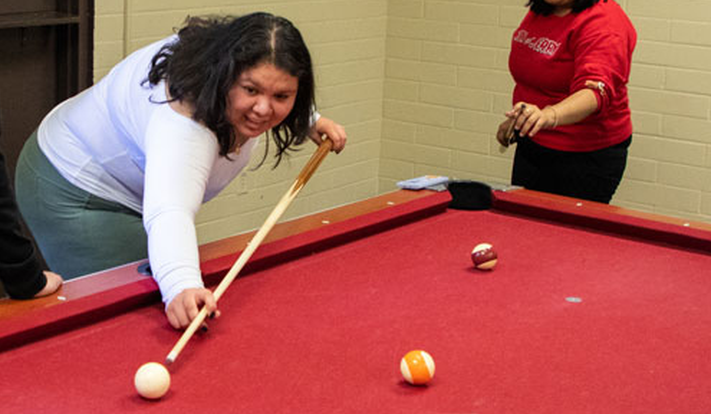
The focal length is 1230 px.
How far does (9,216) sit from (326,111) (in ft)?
11.5

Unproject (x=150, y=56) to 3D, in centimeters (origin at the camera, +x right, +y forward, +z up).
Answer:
(-47, 279, 34)

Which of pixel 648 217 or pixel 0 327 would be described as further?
pixel 648 217

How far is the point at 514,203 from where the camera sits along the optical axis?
3411 millimetres

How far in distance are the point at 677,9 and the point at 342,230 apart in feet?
9.53

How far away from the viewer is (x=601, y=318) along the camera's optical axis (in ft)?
8.33

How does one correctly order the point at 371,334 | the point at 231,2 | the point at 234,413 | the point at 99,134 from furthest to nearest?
the point at 231,2 > the point at 99,134 > the point at 371,334 > the point at 234,413

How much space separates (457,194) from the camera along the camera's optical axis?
11.3 feet

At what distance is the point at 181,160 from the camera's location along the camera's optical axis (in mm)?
2468

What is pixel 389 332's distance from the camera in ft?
7.70

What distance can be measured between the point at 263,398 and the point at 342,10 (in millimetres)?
4022

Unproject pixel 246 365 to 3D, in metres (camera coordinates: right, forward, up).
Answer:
(-0.19, 2.12, -0.28)

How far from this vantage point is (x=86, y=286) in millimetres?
2345

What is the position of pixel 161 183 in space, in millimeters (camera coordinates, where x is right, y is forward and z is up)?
(-387, 2432, 48)

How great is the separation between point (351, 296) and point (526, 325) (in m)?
0.35

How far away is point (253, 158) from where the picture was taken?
18.1 feet

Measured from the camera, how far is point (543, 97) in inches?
170

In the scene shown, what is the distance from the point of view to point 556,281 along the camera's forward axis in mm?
2776

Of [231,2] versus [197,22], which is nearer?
[197,22]

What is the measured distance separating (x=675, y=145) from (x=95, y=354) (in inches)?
153

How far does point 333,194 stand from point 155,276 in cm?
373

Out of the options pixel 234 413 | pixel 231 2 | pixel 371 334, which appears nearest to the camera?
pixel 234 413
